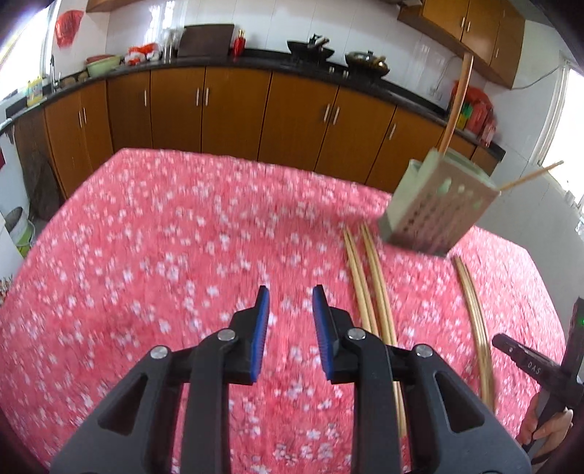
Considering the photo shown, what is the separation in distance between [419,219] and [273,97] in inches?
45.62

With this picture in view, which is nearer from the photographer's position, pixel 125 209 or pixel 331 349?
pixel 331 349

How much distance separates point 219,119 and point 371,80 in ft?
3.402

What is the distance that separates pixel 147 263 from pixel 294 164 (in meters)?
1.337

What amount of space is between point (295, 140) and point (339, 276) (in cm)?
123.3

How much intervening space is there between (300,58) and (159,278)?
1513 mm

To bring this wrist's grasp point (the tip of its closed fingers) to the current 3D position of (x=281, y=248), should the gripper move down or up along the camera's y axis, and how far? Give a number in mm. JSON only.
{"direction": "up", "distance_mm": 24}

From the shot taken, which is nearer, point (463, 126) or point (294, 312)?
point (294, 312)

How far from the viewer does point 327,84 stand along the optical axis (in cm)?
102.3

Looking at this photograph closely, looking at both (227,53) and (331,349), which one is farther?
(227,53)

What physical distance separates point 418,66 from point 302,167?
141.5 centimetres

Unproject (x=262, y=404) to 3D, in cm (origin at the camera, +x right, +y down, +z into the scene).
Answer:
(-2.1, 12.4, 13.2)

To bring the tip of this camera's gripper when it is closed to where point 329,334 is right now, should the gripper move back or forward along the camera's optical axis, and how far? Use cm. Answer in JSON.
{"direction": "back", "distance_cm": 5.1}

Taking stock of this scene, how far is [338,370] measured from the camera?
63 millimetres

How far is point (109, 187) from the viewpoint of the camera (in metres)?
0.249

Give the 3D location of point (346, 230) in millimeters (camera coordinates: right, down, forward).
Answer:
(72, -9, 287)

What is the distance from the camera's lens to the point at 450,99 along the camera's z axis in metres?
1.385

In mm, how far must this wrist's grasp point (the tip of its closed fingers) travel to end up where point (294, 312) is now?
72

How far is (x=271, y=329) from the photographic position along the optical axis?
17.7 cm

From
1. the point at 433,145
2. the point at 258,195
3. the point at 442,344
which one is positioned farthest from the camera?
the point at 433,145

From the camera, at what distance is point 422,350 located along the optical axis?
64 mm

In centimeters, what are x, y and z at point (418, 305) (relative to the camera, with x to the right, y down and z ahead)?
(15.0, 8.0, 22.5)

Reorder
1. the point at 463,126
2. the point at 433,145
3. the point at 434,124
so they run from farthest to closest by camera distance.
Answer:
the point at 463,126
the point at 433,145
the point at 434,124

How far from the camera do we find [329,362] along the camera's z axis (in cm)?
6.7

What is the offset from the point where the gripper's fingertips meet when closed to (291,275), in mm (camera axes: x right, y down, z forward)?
(0, 3, 92)

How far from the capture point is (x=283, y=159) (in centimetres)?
138.9

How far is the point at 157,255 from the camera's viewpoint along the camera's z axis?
0.200m
